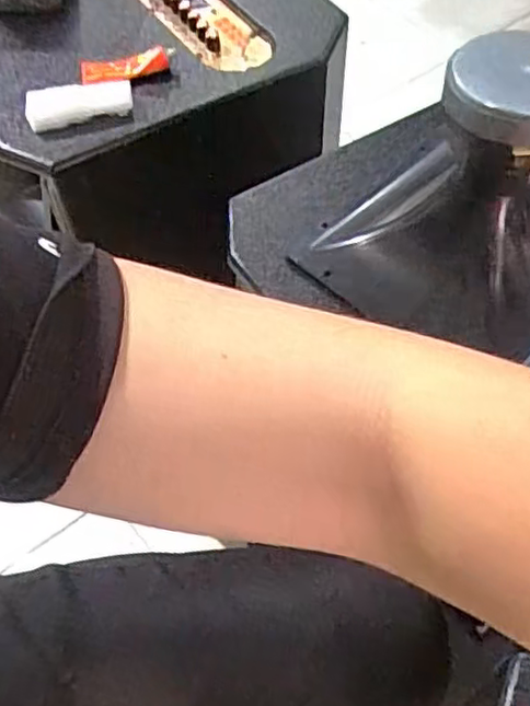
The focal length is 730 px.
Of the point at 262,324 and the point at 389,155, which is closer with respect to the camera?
the point at 262,324

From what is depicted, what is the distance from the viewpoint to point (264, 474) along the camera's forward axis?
8.41 inches

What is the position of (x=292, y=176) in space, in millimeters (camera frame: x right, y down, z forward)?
(22, -138, 568)

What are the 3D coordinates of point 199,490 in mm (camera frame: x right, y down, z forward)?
(-19, 40, 218)

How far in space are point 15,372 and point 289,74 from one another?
0.51 meters

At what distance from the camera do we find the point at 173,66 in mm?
637

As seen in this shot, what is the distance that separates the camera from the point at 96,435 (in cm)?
20.9

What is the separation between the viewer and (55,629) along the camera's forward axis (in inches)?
19.39

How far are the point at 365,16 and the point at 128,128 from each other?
1.29 metres

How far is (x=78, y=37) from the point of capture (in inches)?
26.39

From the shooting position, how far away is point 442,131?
0.57m

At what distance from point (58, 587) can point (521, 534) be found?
395 mm

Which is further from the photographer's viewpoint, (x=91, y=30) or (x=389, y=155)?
(x=91, y=30)

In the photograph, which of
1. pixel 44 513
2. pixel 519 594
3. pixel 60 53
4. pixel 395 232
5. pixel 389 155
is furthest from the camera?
pixel 44 513

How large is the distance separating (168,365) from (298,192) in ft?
1.24

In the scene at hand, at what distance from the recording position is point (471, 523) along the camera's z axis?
7.87 inches

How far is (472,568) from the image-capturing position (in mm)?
208

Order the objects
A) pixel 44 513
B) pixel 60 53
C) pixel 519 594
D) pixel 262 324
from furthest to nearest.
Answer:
pixel 44 513 → pixel 60 53 → pixel 262 324 → pixel 519 594

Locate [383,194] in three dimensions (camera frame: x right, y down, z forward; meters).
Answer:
(0.087, -0.117, 0.538)

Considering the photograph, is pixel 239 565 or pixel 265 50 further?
pixel 265 50

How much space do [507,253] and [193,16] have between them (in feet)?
1.37

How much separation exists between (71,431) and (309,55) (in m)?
0.52

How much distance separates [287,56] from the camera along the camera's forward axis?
64.4cm
